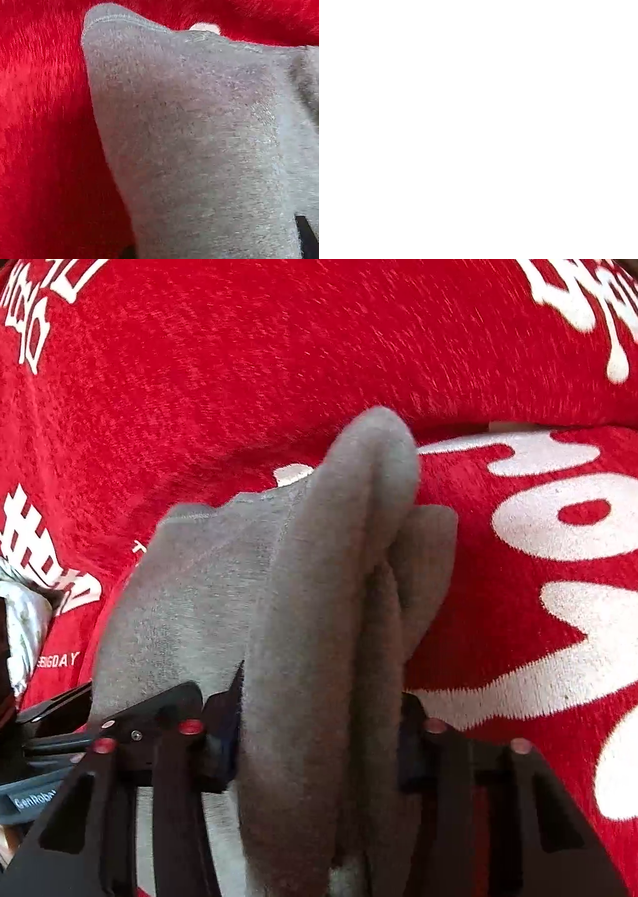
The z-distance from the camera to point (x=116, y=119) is 11.5 centimeters.
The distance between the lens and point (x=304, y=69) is 14.9 centimeters.
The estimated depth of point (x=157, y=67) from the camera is 12.1 centimeters.
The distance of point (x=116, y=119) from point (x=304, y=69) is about 12.1 centimeters.
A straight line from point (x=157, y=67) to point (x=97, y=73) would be 3.2 centimeters long.
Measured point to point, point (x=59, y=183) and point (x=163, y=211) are 9.2 centimeters apart.
